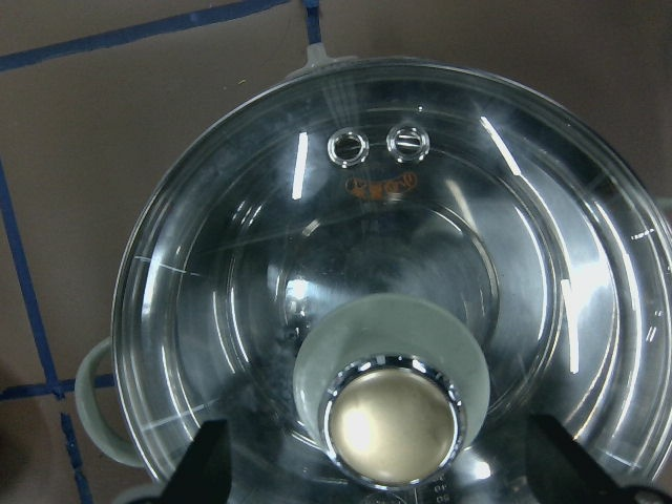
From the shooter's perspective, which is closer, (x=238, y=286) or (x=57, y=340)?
(x=238, y=286)

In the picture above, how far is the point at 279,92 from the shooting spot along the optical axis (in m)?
0.195

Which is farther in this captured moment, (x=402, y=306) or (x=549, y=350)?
(x=549, y=350)

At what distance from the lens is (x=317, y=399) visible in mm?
155

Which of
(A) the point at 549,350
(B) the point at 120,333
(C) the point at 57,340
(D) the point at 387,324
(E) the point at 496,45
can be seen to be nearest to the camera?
(D) the point at 387,324

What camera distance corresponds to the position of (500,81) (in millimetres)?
188

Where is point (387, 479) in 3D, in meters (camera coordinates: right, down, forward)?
(0.014, 0.070, 0.146)

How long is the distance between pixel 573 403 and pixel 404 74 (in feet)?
0.567

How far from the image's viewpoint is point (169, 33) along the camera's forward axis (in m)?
0.322

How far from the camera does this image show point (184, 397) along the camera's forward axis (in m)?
0.231

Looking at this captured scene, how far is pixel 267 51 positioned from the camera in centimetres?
31.9

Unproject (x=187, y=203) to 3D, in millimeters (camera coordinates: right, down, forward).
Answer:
(-68, -20, 212)

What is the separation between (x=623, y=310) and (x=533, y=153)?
0.078m

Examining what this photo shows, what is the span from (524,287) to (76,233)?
12.02 inches

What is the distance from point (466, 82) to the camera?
0.627ft

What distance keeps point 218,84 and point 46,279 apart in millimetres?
193

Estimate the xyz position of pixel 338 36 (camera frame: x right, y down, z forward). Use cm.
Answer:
(-0.2, -13.8, 31.4)

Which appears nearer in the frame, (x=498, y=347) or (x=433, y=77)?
(x=433, y=77)

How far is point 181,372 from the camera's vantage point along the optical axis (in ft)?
0.758

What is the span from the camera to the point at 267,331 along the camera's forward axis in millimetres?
279

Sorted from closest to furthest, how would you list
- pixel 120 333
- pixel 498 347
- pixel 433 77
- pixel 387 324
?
pixel 387 324
pixel 433 77
pixel 120 333
pixel 498 347

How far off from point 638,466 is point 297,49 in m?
0.293

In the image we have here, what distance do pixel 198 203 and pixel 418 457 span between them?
0.139m
